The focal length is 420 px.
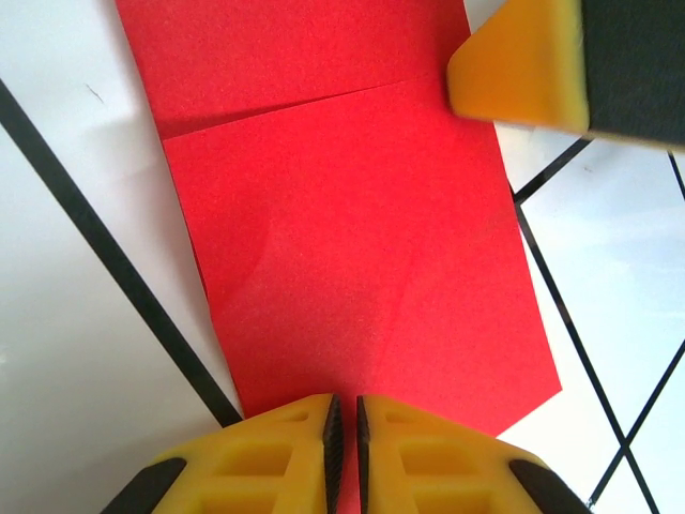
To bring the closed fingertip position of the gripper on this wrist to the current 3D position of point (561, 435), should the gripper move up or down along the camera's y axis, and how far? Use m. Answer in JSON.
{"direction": "down", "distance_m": 0.022}

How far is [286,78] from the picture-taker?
0.09m

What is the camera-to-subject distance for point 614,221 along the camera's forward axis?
15.5cm

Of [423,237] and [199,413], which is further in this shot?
[423,237]

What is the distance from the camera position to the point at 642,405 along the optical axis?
158 mm

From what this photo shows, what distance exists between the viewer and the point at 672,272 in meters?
0.17

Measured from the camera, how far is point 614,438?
148mm

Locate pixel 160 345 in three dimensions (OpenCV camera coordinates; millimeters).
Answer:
(-34, 16, 79)

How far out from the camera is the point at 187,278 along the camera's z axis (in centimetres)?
8.2

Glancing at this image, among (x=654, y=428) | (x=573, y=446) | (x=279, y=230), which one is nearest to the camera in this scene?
(x=279, y=230)

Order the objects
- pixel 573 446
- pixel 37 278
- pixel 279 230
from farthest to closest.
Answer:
pixel 573 446 → pixel 279 230 → pixel 37 278

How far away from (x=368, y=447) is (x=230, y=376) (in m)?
0.03

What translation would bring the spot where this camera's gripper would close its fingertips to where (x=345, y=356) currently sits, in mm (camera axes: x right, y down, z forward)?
(0, -12, 4)

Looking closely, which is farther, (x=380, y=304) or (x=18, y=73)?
(x=380, y=304)

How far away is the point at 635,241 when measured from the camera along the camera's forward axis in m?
0.16

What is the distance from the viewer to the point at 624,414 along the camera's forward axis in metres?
0.15

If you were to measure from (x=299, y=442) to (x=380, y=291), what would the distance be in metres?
0.04

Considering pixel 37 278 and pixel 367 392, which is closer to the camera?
pixel 37 278

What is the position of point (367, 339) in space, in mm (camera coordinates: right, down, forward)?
(6, 19, 101)

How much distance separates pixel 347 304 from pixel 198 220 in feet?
0.12

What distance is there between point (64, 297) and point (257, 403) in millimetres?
41

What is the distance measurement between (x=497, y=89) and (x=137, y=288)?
89 mm

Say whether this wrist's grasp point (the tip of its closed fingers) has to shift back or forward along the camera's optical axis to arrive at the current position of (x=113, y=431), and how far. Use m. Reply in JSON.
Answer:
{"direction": "back", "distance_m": 0.019}

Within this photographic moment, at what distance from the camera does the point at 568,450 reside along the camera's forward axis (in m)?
0.14

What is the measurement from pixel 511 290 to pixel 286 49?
0.09 m

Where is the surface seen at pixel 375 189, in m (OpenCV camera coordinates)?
(0.008, -0.017, 0.104)

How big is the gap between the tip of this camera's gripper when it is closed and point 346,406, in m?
0.002
